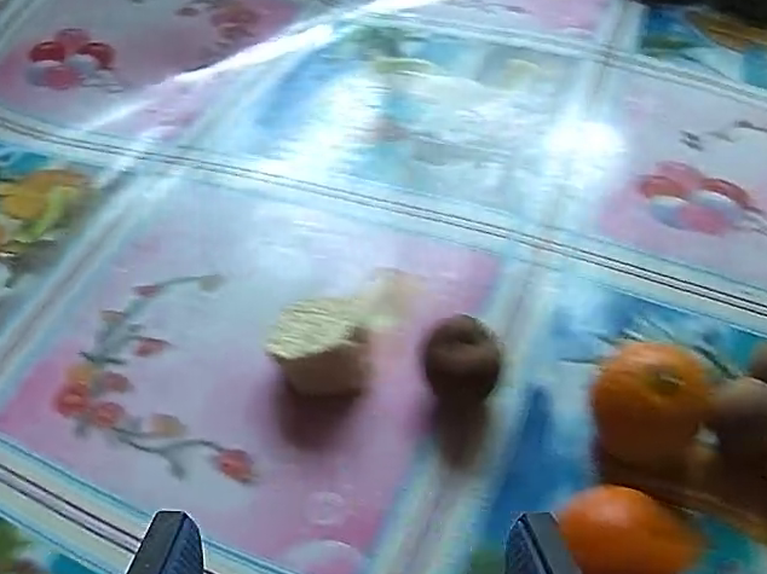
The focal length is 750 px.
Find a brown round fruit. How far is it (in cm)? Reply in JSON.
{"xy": [460, 351], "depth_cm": 19.4}
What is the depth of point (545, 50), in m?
0.328
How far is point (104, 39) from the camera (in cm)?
34.5
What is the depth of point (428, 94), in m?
0.307
